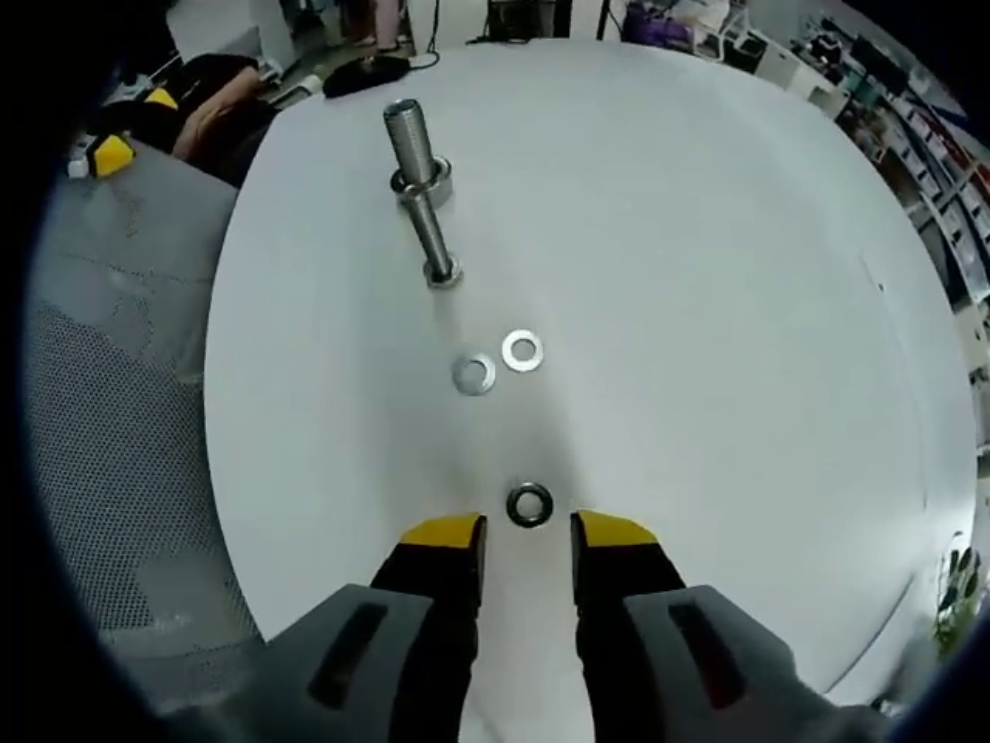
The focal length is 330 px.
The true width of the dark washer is 1.9 centimetres.
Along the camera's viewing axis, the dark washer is 12.5 centimetres out.
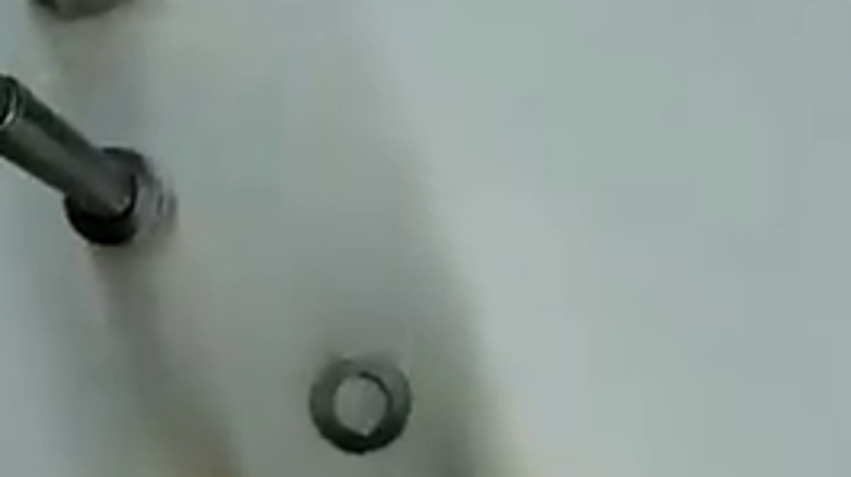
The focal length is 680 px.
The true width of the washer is 2.0 centimetres.
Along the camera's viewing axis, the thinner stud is 9.1 centimetres out.
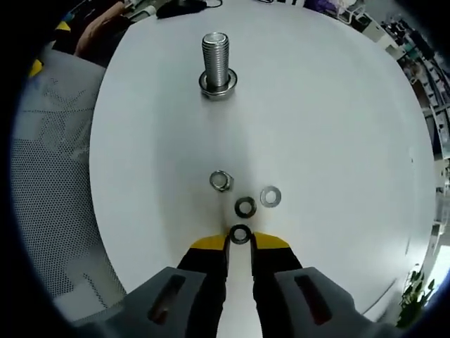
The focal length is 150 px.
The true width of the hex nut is 2.2 centimetres.
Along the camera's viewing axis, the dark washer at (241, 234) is 12.5 centimetres out.
